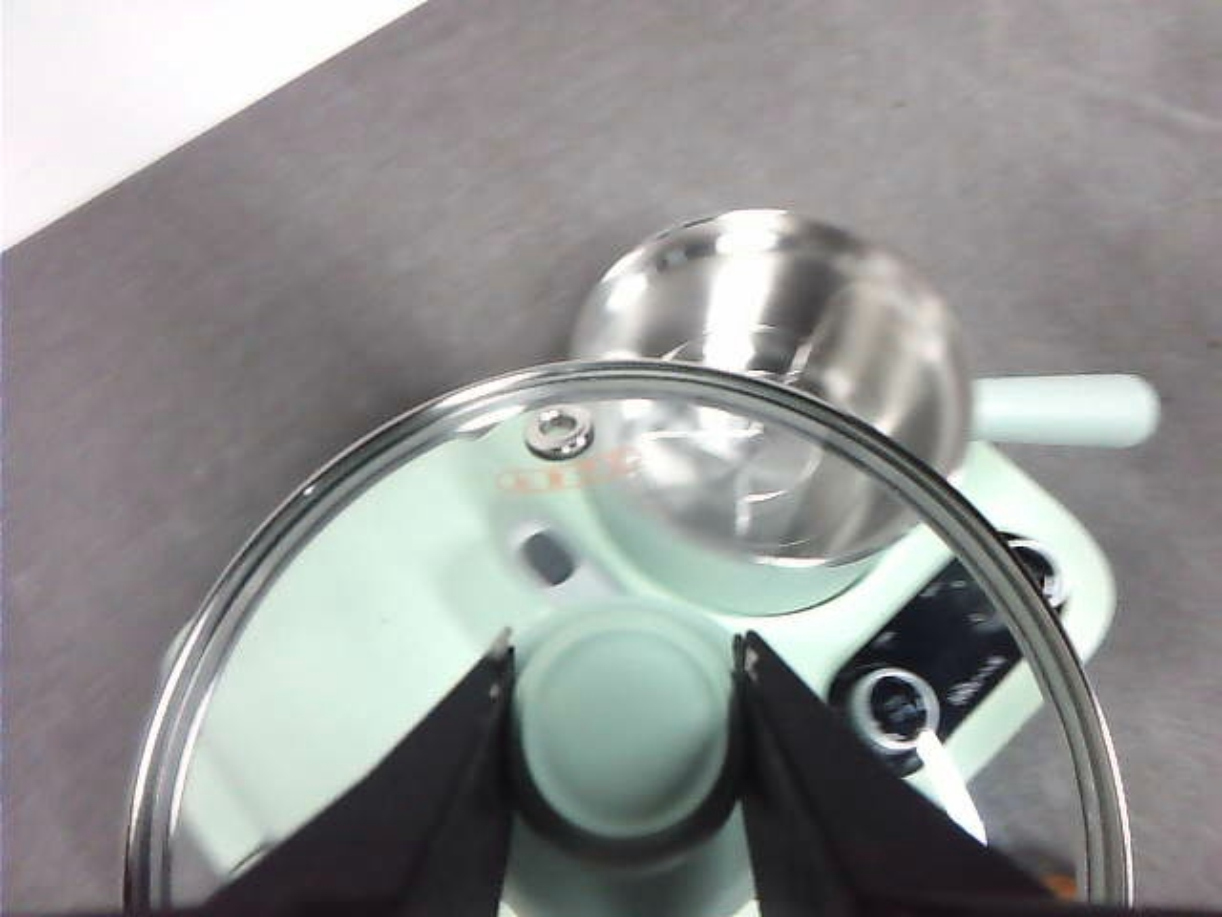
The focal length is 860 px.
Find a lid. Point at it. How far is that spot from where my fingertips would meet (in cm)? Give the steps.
Where the fingertips would meet: pixel (632, 667), depth ≈ 12.3 cm
Lid: pixel (489, 514), depth ≈ 36.7 cm
Ahead = object depth − fingertip depth = 36.7 − 12.3 = 24.4 cm
Right of the fingertips ≈ -5.8 cm
Down from the fingertips ≈ -0.6 cm
Straight-line distance = √(ahead² + right² + down²) = √(24.4² + (-5.8)² + (-0.6)²) = 25.1 cm
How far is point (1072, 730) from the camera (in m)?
0.143
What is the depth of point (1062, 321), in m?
0.517
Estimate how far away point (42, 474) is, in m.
0.470
